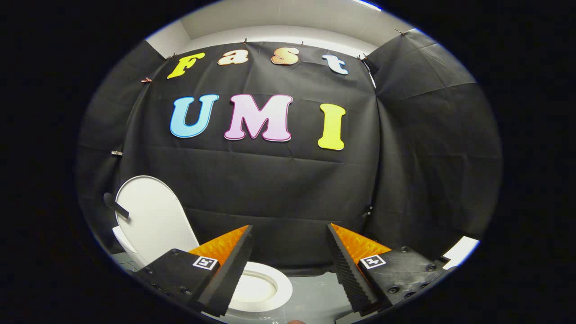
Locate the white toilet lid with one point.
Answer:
(150,220)

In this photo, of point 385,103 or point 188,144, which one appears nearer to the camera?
point 188,144

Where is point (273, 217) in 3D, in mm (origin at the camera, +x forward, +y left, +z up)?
(741, 95, -299)

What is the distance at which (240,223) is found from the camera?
0.720 metres

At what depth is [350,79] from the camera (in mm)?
816

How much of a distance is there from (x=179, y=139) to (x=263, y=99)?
0.557m

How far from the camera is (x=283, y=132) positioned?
0.741 metres

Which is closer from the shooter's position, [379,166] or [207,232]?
[207,232]

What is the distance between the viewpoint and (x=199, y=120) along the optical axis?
2.231ft

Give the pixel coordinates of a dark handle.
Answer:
[115,204]

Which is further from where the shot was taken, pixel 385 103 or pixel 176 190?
pixel 385 103

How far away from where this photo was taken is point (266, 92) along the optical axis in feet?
2.401

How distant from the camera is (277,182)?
2.430ft

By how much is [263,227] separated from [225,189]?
30.9 centimetres

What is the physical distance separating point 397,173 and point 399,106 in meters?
0.471

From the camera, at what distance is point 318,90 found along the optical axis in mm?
775

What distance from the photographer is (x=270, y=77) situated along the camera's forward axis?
0.735 metres

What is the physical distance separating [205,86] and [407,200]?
139.8 cm

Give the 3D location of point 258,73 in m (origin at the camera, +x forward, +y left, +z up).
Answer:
(0.725, 0.208, 0.679)
